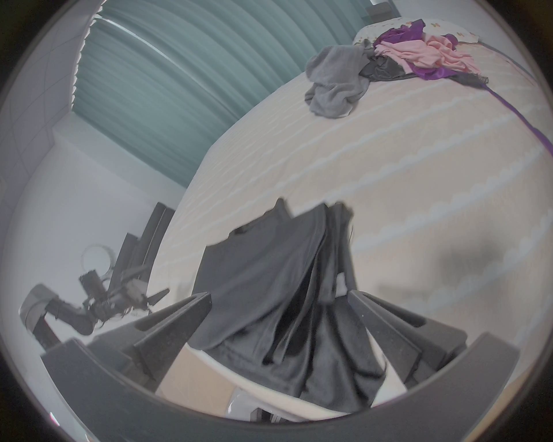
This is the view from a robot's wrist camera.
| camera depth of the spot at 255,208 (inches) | 11.6 |
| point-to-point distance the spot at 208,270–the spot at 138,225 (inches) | 97.4 |
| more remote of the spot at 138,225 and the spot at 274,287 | spot at 138,225 |
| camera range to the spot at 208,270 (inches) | 11.3 |
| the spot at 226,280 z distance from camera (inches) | 9.1 |
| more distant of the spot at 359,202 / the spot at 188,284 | spot at 188,284 |
